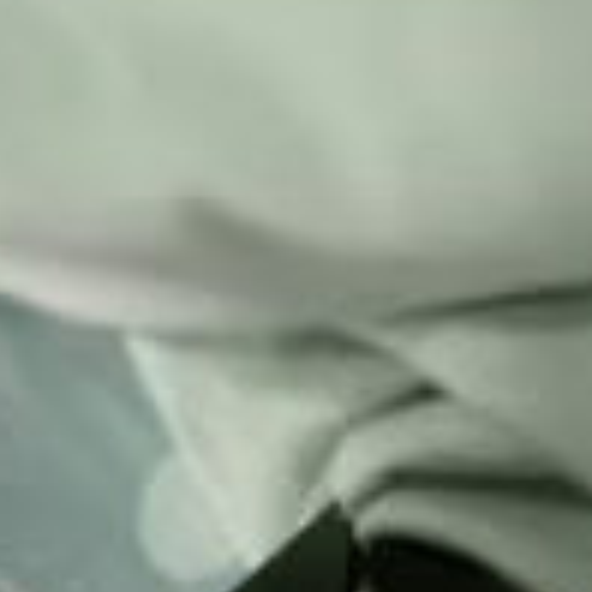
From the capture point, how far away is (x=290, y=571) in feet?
0.542

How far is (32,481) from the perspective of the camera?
1.058 ft

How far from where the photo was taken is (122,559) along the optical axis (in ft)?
1.004

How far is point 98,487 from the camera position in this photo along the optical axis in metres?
0.298

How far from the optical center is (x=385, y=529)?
0.179m
